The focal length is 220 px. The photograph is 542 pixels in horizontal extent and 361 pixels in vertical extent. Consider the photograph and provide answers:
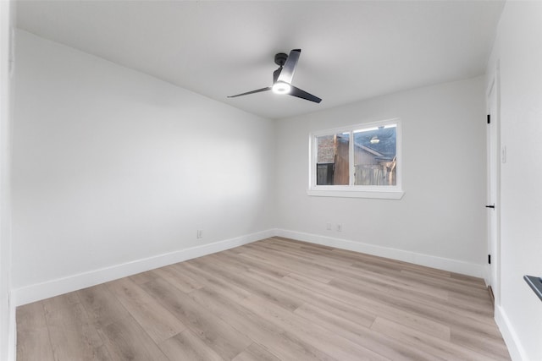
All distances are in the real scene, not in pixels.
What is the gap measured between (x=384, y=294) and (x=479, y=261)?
1.50 metres

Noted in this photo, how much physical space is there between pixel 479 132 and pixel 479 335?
2339 mm

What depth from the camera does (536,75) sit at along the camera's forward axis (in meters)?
1.17

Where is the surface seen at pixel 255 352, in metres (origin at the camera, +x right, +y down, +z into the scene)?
(-0.11, 1.20, 1.54)

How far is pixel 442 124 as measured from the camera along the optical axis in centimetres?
304

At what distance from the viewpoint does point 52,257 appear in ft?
7.34

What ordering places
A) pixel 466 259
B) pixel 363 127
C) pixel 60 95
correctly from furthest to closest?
pixel 363 127
pixel 466 259
pixel 60 95

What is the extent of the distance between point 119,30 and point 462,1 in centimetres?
290

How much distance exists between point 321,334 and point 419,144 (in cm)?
290

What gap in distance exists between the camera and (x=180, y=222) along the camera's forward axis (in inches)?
129

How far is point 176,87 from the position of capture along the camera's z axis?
3232mm

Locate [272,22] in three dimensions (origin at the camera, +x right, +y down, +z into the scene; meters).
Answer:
(0.01, -1.38, 1.93)

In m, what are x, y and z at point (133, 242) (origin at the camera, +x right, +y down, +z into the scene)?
(-1.74, 0.78, 2.80)

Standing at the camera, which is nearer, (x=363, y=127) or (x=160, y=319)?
(x=160, y=319)

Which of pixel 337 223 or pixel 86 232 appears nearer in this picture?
pixel 86 232

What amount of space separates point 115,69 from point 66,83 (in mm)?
533

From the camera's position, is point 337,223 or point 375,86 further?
point 337,223

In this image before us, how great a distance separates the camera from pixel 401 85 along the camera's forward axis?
3154 mm

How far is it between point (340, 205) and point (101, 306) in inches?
138

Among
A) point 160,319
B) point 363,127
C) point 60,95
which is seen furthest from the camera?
point 363,127

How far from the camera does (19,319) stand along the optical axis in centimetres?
184

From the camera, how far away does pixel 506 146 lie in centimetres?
164

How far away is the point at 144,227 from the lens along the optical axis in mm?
2904
